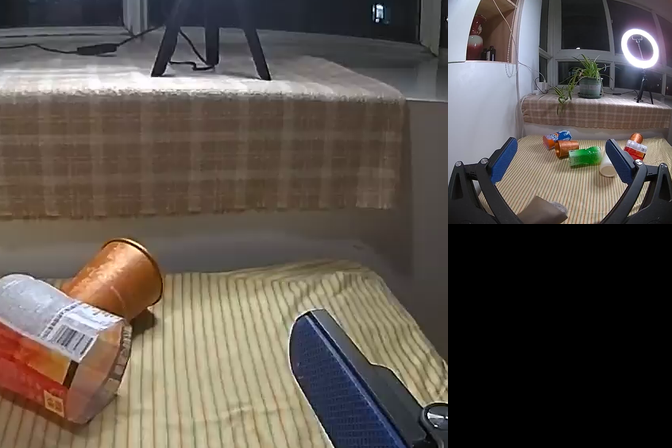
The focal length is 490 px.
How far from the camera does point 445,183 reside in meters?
0.583

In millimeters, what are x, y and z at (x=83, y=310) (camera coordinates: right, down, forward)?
(-91, 58, 311)

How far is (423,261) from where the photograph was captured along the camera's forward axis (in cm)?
63.3

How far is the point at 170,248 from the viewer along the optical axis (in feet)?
1.683

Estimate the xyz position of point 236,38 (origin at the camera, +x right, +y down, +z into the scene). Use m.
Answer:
(0.045, -0.445, 1.137)

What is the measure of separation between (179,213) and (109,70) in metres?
0.181

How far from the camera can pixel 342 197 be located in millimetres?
537

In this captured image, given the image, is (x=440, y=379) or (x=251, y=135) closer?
(x=440, y=379)

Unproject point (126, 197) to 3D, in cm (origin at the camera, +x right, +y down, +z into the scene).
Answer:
(-9.7, -2.6, 47.6)

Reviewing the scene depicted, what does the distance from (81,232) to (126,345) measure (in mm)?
175

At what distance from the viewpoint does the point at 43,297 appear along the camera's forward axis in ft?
1.018

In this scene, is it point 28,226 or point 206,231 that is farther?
point 206,231

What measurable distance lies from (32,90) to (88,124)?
62mm

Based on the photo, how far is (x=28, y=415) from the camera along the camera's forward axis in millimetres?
308

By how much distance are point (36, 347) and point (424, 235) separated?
19.96 inches

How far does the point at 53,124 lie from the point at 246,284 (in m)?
0.244

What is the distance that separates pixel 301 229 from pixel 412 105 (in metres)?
0.191

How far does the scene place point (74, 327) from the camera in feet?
0.961

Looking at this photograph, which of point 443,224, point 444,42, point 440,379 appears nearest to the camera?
point 440,379

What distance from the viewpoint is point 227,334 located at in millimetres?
421

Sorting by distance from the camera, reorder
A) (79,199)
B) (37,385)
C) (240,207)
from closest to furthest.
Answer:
(37,385), (79,199), (240,207)

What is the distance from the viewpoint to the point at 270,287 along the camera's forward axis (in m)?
0.486

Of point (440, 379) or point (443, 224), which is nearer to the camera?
point (440, 379)
